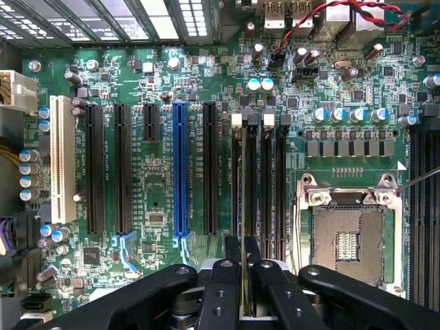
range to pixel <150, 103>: 7.6 inches
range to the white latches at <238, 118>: 6.8 inches
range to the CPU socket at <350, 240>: 7.5 inches
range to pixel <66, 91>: 7.6 inches
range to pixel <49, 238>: 7.5 inches
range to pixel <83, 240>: 7.7 inches
